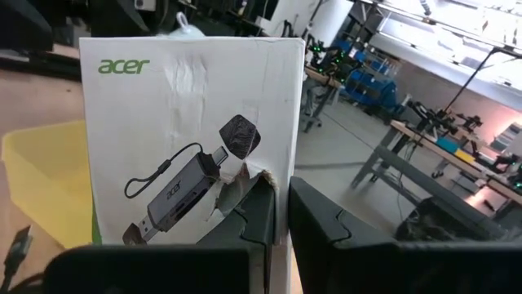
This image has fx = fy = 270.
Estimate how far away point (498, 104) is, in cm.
393.5
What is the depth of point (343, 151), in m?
3.715
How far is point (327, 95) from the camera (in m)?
3.600
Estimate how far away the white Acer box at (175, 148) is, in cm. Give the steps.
Real size ~ 7.9 cm
Edge pixels: (88, 147), (294, 150)
Size in pixels = sqrt((294 - 88)**2 + (150 - 147)**2) = 206 px
Distance from the camera = focal length * real size / size in pixels = 270 * 7.9 / 206 = 10.4 cm
